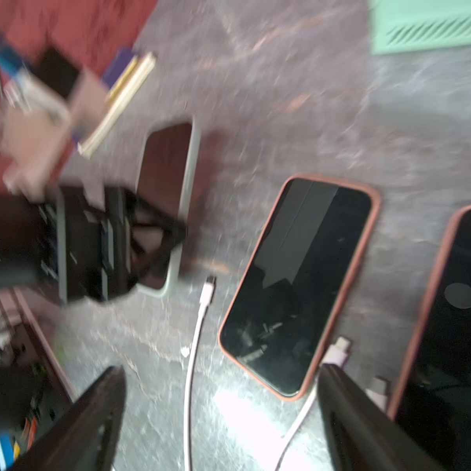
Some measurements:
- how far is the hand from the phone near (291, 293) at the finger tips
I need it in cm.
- About 11.4 centimeters.
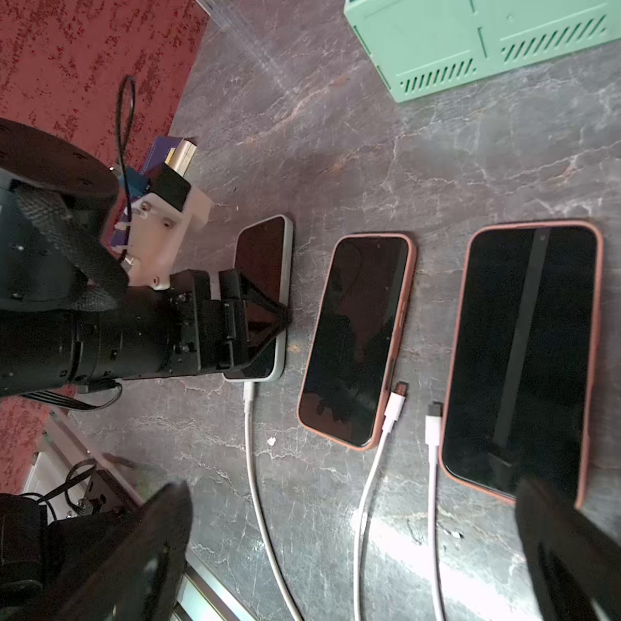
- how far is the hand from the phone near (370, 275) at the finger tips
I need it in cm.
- About 19.1 centimeters.
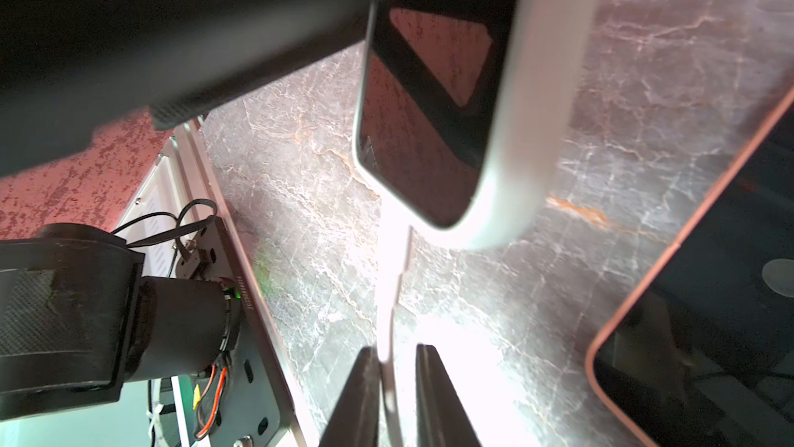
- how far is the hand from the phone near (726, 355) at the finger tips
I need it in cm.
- About 11.1 centimeters.
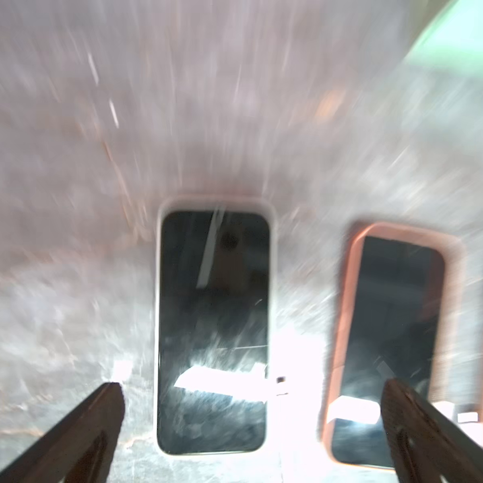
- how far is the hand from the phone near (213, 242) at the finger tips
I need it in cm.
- About 9.7 centimeters.
